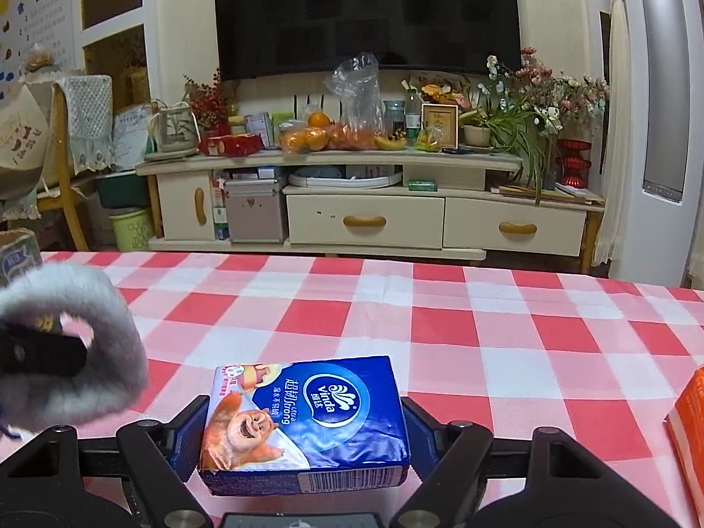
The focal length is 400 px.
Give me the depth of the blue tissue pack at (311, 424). Approximately 12 cm.
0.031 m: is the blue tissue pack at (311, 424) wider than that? Yep
